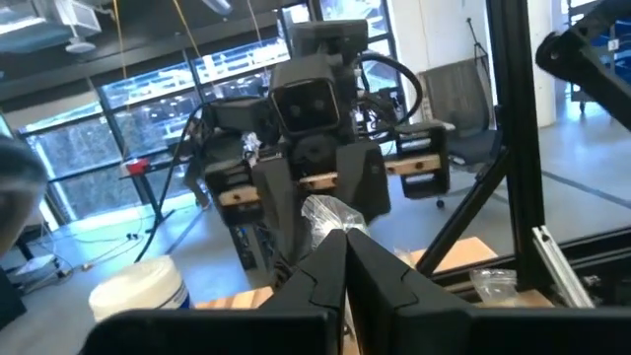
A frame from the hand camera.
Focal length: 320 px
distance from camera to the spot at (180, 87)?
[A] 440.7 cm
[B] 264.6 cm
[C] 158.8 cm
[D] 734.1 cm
A
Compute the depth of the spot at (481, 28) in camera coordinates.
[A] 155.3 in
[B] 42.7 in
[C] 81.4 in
A
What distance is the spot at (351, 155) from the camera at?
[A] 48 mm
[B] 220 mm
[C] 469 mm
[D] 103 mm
B
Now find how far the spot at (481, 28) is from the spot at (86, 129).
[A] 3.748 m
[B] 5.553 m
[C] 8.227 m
B
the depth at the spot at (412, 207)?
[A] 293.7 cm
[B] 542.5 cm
A
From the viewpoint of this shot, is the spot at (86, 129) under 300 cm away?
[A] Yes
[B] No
B
